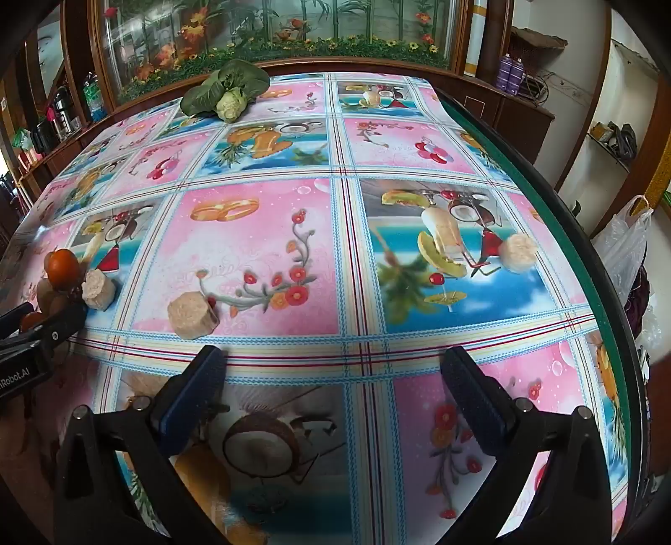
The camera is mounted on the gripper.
**Question:** Camera-to-point (162, 174) range? Reply in plain English.
**Answer:** Looks like 8.4 inches.

**Question:** Camera-to-tabletop at (294, 235) range? Reply in plain English.
**Answer:** Looks like 6.2 inches.

**Question:** Camera-to-glossy tablecloth at (260, 252) range? Reply in plain English.
**Answer:** Looks like 5.9 inches.

**Question:** Camera-to-point (269, 426) range? Reply in plain English.
**Answer:** Looks like 3.7 inches.

**Question:** Camera-to-point (250, 436) range? Reply in plain English.
**Answer:** Looks like 3.6 inches.

**Question:** Camera-to-point (176, 168) range? Reply in plain English.
**Answer:** Looks like 8.5 inches.

**Question:** quick check: point (423, 403) or point (487, 265) closer to cam? Reply in plain English.
**Answer:** I'd say point (423, 403).

